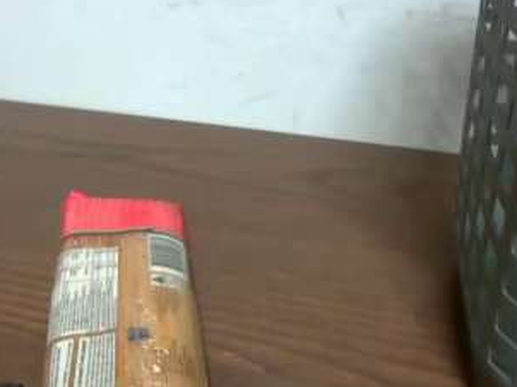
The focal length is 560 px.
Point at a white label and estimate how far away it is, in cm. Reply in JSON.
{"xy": [84, 293], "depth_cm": 31.6}
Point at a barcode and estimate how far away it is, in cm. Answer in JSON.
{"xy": [165, 245], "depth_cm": 37.3}
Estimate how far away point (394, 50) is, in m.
0.561
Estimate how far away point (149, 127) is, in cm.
60.8
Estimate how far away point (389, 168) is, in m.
0.574
